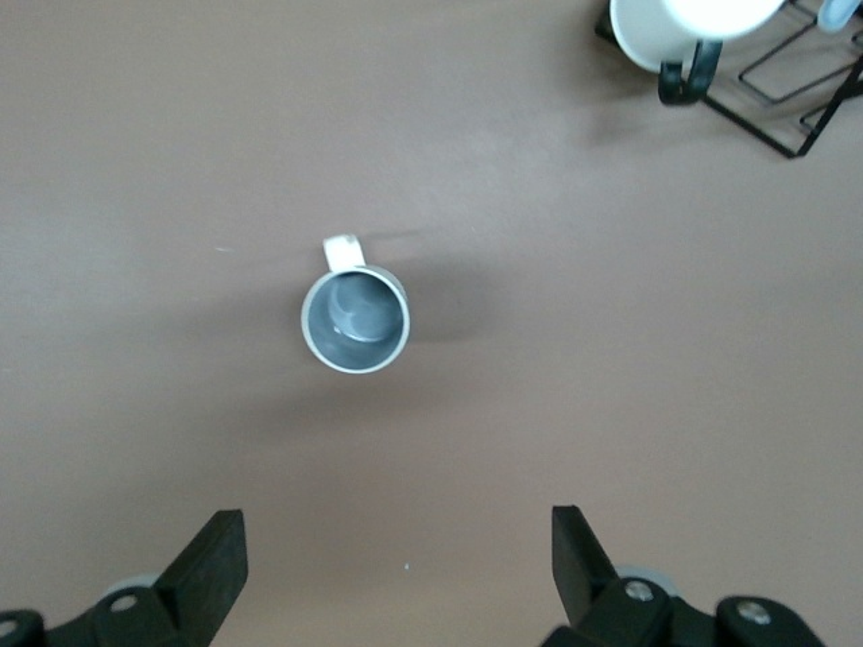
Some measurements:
Tell me the x, y and z of the handle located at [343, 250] as seen from the camera, in centimeters, with x right, y down, z forward.
(-7.8, -6.4, 44.4)

Give me the signed offset of the cup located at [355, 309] from the camera along each of the axes x right, y down, z forward, in centimeters.
(-7.6, -1.6, 49.9)

